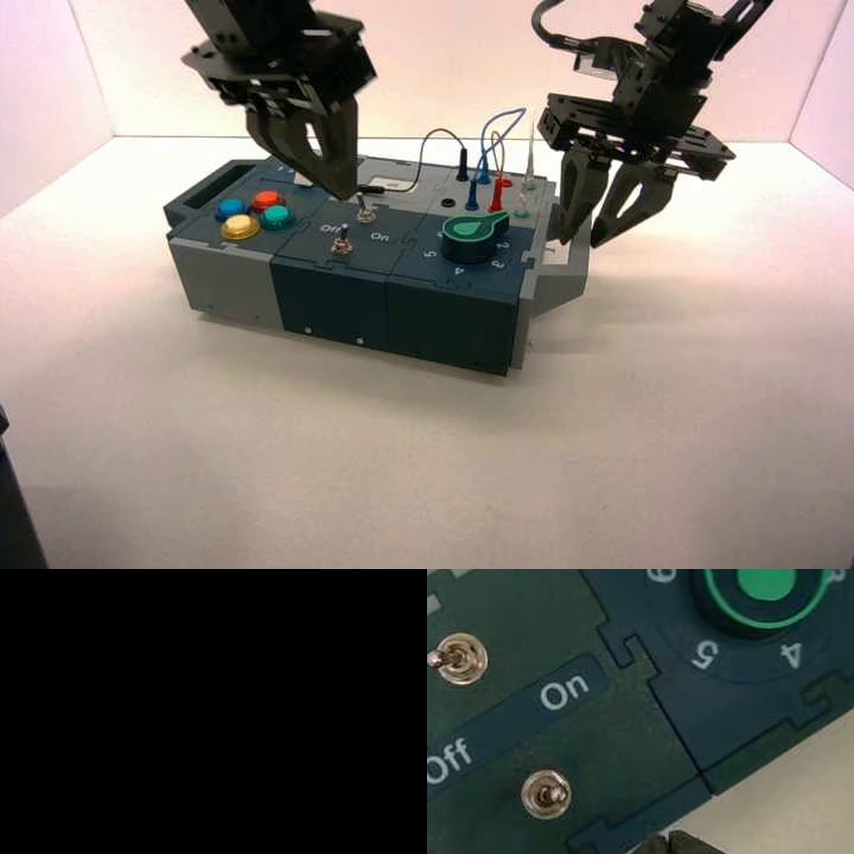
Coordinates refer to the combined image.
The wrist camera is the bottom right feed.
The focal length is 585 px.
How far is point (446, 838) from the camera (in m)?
0.193
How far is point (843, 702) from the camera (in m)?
0.206
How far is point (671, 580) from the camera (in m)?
0.196
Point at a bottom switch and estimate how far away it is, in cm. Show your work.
Location: (546, 792)
Edges: (528, 811), (564, 776)
Size in pixels = sqrt((564 - 528)**2 + (811 - 776)**2) = 50 px
Physical size ~ 1.7 cm
Depth = focal length * physical size / size in pixels = 585 * 1.7 / 50 = 19.9 cm
